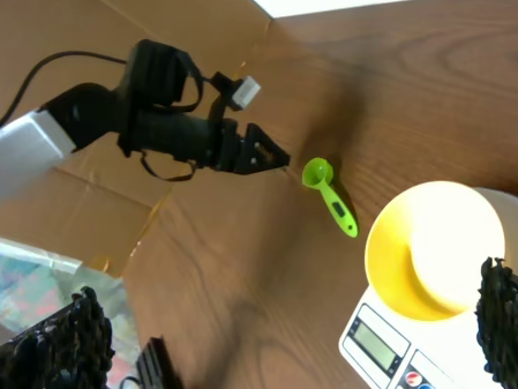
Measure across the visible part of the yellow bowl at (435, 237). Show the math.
Real size ≈ 11.7 cm
Opposite edges: (397, 311), (468, 187)
Size in pixels = √((468 - 397)² + (311 - 187)²) = 143 px
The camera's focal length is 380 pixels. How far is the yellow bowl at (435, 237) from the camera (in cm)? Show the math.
Depth = focal length × real size / size in pixels = 380 × 11.7 / 143 = 31.1 cm
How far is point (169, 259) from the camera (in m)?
0.843
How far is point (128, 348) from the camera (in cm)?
110.8
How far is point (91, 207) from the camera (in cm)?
94.5
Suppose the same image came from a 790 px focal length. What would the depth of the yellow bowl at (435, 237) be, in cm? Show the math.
Depth = focal length × real size / size in pixels = 790 × 11.7 / 143 = 64.6 cm
